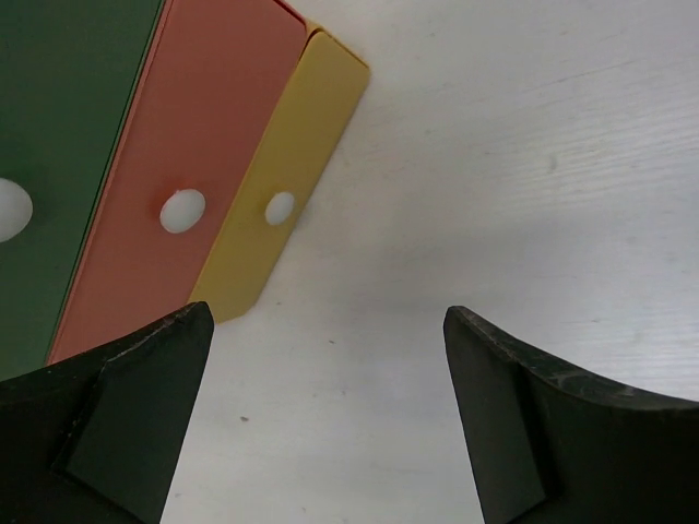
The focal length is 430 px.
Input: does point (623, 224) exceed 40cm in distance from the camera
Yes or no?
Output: No.
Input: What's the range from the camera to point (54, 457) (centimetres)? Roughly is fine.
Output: It's roughly 7cm from the lens.
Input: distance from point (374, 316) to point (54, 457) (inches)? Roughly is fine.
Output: That's roughly 8in.
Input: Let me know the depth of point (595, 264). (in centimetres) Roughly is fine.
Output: 22cm from the camera.
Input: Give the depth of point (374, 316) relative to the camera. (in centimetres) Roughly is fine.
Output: Roughly 28cm from the viewpoint.
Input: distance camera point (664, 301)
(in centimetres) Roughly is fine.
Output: 21cm from the camera.
